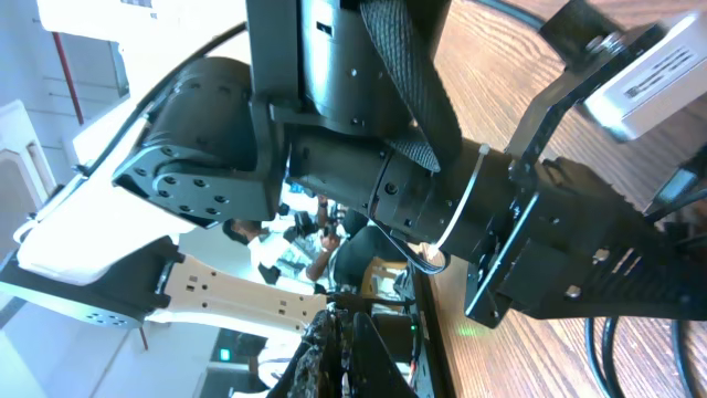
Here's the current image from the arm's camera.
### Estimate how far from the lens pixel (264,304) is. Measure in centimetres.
40.9 centimetres

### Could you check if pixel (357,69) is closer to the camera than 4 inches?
no

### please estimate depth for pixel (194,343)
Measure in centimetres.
292.0 centimetres

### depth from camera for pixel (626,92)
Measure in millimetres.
128 millimetres

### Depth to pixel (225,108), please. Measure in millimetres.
163 millimetres

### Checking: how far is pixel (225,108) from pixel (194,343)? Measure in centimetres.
325.8 centimetres

